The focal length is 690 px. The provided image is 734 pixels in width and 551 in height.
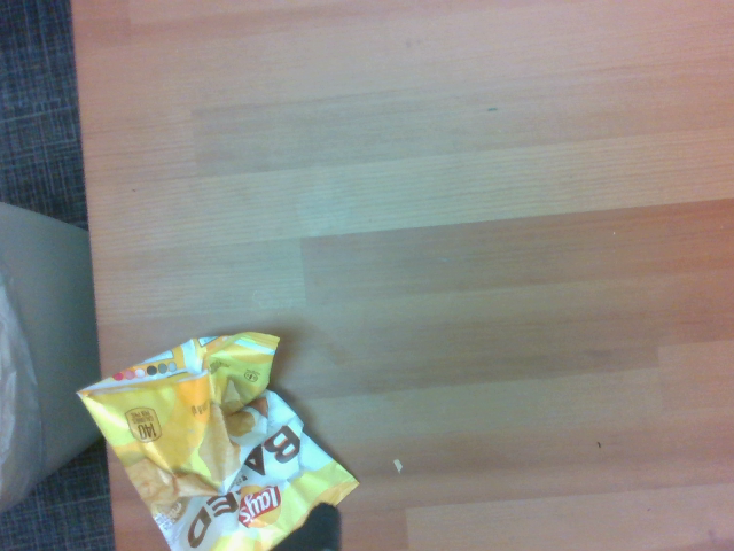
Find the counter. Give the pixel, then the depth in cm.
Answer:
(459, 254), 44.6 cm

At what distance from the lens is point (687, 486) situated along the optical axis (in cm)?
43.8

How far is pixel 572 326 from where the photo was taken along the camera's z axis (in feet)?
1.453

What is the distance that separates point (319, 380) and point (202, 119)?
18.5cm

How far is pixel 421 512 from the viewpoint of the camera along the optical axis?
44.2cm

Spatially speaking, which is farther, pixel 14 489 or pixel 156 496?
pixel 14 489

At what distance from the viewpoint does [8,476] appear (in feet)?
1.832

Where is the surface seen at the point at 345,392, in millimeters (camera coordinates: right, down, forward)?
(-15, 79, 446)

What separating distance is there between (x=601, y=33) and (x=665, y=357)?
0.688 feet

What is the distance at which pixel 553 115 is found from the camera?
1.468 ft

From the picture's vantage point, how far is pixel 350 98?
1.481ft

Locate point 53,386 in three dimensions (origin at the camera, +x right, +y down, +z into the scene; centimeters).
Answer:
(-29.8, 11.1, 66.2)

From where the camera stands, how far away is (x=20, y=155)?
0.924 m

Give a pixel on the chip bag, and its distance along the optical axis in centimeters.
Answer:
(212, 454), 37.7 centimeters

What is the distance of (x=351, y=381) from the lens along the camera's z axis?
446 millimetres

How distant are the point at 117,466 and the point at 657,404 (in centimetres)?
33.9

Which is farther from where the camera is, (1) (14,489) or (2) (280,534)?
(1) (14,489)

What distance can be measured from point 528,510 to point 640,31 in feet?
1.025
